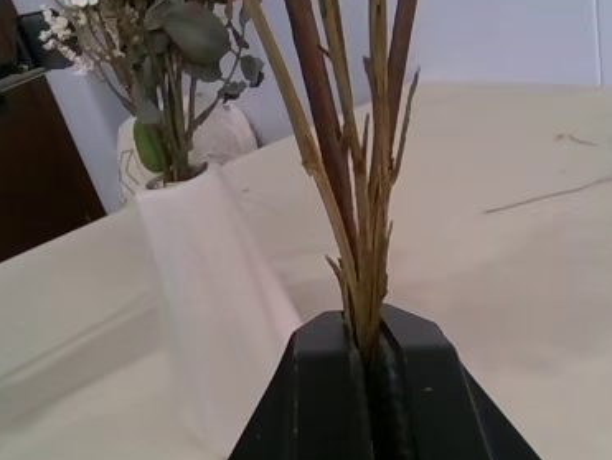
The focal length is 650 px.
Camera distance of the spot at (507, 215)?
A: 50.9 centimeters B: 25.1 centimeters
A
Report the point-to-point distance between the spot at (609, 206) and the spot at (523, 361).
A: 28.0 centimeters B: 59.6 centimeters C: 40.8 centimeters D: 19.2 centimeters
D
Say the depth of the spot at (145, 109).
A: 29.4 centimeters B: 43.8 centimeters
A
How far into the scene is the spot at (609, 206), counting from the camera?
A: 47.7 centimeters B: 80.9 centimeters
A
Determine whether the spot at (210, 201) is positioned at a distance of less than 10 centimeters from the camera.
A: No B: Yes
A
